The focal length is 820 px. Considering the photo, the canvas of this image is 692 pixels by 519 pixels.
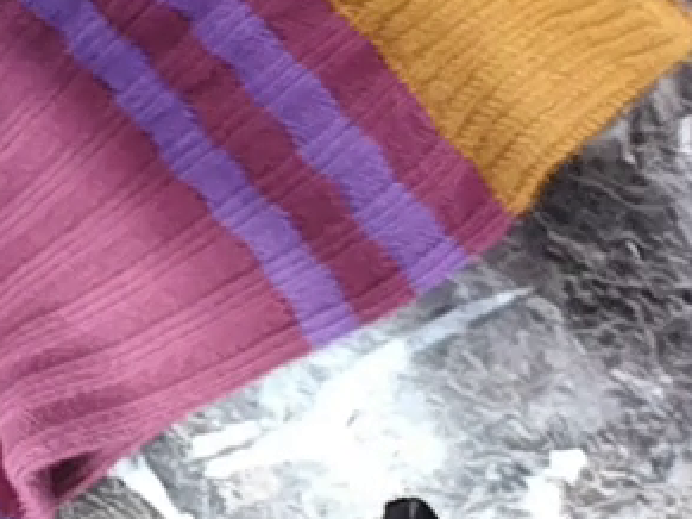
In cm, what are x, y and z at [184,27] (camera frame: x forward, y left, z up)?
(12.3, 2.5, 3.7)

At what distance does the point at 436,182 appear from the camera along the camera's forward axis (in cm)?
12.1

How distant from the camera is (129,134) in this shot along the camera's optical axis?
0.128 m

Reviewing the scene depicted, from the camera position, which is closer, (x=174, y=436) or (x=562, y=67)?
(x=562, y=67)

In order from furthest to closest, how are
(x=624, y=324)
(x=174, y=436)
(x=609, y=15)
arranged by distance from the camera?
(x=174, y=436) > (x=624, y=324) > (x=609, y=15)

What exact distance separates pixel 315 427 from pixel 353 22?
7.2cm

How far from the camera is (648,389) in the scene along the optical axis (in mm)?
130

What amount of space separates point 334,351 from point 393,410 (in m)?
0.015

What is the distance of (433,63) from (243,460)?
83 millimetres

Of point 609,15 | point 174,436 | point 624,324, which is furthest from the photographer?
point 174,436

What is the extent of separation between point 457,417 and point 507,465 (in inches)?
0.49

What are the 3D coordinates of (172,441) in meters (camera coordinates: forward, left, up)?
(0.156, 0.034, -0.036)

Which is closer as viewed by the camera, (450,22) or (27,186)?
(450,22)

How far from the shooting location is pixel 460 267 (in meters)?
0.133

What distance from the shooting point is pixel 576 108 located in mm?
114

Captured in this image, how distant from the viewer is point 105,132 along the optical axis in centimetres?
12.9

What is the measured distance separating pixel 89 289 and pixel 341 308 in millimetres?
44

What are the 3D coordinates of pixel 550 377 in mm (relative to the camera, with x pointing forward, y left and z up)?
(133, -35, -19)

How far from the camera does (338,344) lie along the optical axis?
142 millimetres

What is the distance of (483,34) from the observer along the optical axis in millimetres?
114

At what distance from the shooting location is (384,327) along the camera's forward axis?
13.9cm

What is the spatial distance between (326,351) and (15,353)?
0.192 feet
